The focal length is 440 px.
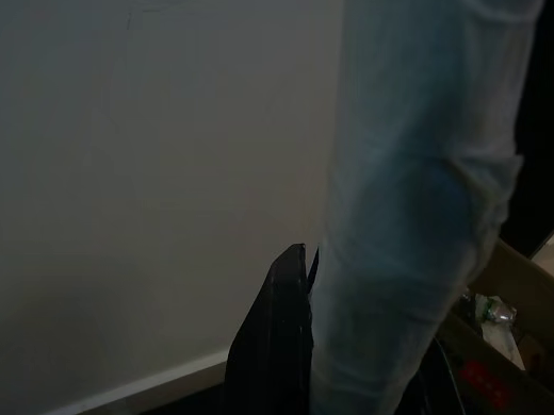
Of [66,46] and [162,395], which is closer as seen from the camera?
[66,46]

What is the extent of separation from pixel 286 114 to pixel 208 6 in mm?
129

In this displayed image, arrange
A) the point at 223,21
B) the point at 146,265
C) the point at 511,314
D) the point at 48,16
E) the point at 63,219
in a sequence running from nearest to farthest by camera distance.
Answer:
the point at 48,16 < the point at 223,21 < the point at 63,219 < the point at 146,265 < the point at 511,314

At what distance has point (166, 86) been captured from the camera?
0.348 metres

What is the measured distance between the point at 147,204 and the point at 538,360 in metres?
0.891

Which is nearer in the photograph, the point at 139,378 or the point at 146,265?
the point at 146,265

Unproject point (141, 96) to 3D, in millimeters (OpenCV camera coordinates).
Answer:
(-106, -86, 345)

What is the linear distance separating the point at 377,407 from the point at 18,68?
0.321 metres

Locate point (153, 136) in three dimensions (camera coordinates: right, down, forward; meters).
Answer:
(-0.105, -0.060, 0.375)

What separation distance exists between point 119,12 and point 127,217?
191 millimetres

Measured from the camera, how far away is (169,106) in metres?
0.362

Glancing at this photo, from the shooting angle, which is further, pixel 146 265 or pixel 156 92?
pixel 146 265

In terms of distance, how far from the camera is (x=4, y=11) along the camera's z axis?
270 millimetres

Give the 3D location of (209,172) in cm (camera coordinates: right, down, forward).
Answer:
(-6.6, -3.3, 42.9)

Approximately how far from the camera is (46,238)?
39.8cm

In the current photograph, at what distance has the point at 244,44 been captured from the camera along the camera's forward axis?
0.351m

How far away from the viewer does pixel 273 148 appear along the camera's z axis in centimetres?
44.2

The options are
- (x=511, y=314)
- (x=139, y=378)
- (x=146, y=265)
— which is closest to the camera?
(x=146, y=265)

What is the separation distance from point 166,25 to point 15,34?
0.094 metres

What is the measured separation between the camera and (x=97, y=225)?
0.413 metres

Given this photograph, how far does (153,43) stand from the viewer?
0.321m

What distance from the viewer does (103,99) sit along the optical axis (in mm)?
334
